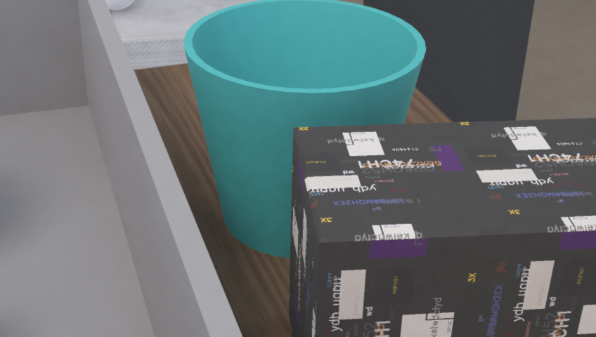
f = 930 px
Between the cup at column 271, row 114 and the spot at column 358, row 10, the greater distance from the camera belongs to the spot at column 358, row 10.
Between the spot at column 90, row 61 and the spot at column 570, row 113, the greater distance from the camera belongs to the spot at column 570, row 113.
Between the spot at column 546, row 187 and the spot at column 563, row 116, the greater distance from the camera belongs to the spot at column 563, row 116.
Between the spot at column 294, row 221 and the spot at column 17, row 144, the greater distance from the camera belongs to the spot at column 17, row 144.
